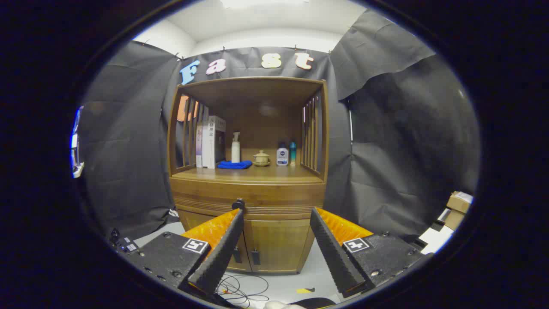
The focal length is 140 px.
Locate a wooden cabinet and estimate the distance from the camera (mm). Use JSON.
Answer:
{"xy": [248, 189], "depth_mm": 404}

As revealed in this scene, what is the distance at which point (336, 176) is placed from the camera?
1013 mm

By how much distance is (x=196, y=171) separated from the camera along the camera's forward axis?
493 millimetres

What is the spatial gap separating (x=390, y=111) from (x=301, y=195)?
77.6 cm

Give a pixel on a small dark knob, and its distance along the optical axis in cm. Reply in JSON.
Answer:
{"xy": [238, 204], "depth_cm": 36.6}

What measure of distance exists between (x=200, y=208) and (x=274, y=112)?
0.65 meters

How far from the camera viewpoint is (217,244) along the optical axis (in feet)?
0.23

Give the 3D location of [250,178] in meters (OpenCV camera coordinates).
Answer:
(-0.092, 0.084, 0.448)

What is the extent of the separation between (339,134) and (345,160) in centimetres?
23.6

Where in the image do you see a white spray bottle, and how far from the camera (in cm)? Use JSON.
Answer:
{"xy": [235, 148], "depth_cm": 70.1}

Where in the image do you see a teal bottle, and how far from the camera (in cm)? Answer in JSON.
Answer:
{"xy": [293, 153], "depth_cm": 74.5}

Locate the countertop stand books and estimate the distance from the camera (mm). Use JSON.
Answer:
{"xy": [211, 141], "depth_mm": 572}

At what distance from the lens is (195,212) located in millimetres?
399

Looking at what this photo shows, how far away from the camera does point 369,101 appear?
0.75 metres

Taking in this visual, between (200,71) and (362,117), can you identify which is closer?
(362,117)

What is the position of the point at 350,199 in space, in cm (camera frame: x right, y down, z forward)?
(53.9, 36.9, 88.3)

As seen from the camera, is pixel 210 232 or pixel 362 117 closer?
pixel 210 232

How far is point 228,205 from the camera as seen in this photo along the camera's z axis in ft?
1.32

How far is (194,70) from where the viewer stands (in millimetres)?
966

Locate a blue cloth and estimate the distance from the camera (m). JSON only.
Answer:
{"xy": [234, 165], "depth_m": 0.612}

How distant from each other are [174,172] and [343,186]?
3.654 ft

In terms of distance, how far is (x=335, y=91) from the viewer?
1.01m

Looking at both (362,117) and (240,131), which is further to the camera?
(362,117)
